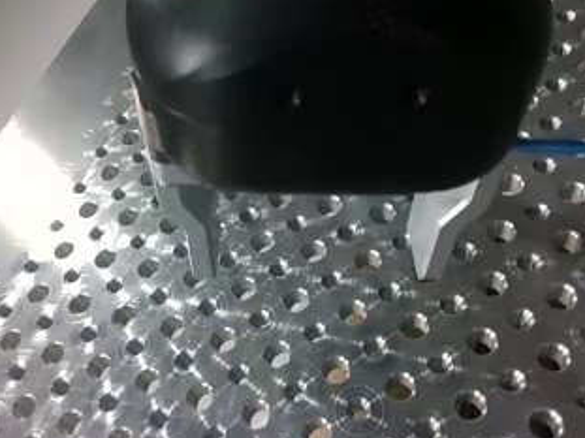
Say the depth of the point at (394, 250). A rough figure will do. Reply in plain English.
The z-distance from the camera to the point at (394, 250) is 20 centimetres.
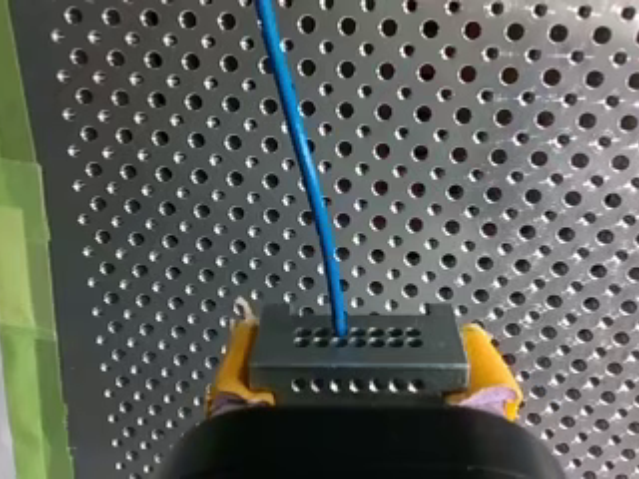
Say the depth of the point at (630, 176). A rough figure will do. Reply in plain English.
The z-distance from the camera to the point at (630, 176) is 30 centimetres.
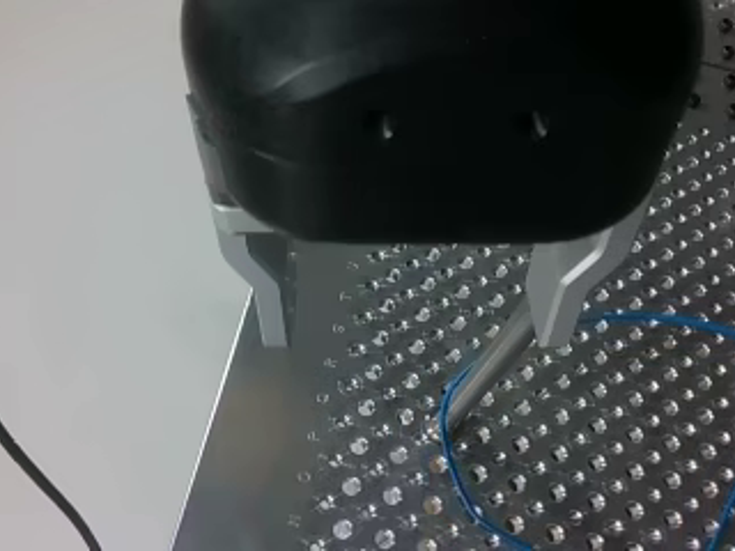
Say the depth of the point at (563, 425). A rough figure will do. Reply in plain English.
The z-distance from the camera to the point at (563, 425) is 36 centimetres.
